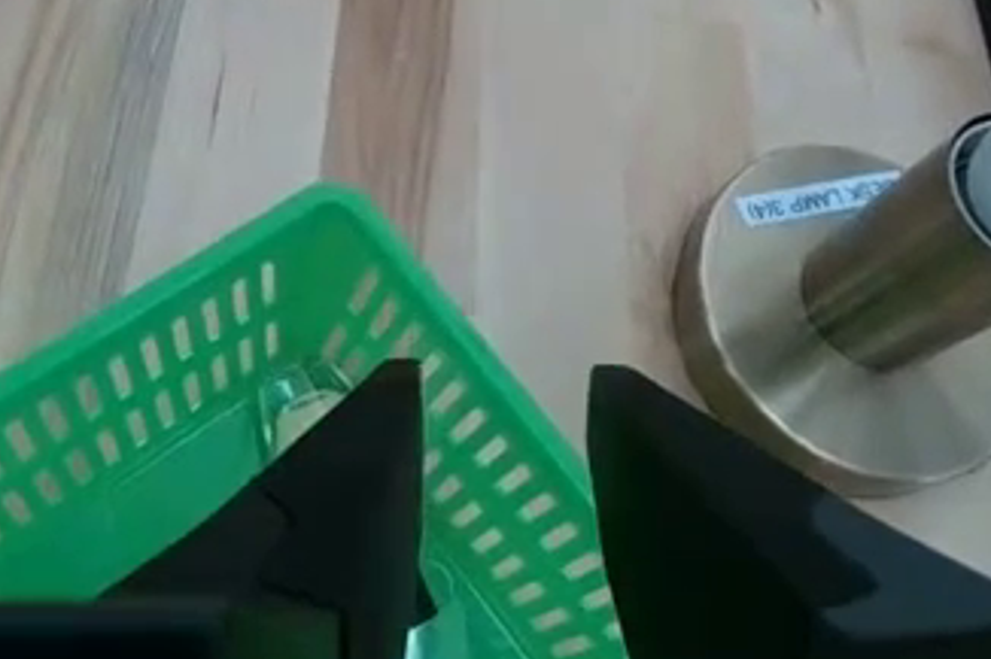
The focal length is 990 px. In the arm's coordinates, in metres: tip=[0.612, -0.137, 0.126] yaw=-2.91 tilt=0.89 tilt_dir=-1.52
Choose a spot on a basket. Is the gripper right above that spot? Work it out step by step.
Basket: pixel (80, 460)
Spot straight below the gripper: (333, 591)
Offset right in the picture: about -0.056 m
Offset up in the picture: about 0.020 m
Picture right, in the arm's axes = (cos(yaw), sin(yaw)) = (cos(-2.91), sin(-2.91)) = (-0.973, -0.230)
Picture up, in the arm's axes = (-sin(yaw), cos(yaw)) = (0.230, -0.973)
Move = offset right * picture right + offset up * picture up = -0.056 * (-0.973, -0.230) + 0.020 * (0.230, -0.973) = (0.059, -0.007) m
New position = tip + move = (0.612, -0.137) + (0.059, -0.007) = (0.671, -0.144) m
Length of the move = sqrt(0.059^2 + (-0.007)^2) = 0.059 m
Lined up (within 0.02 m)? 0.059 >= 0.02, so no
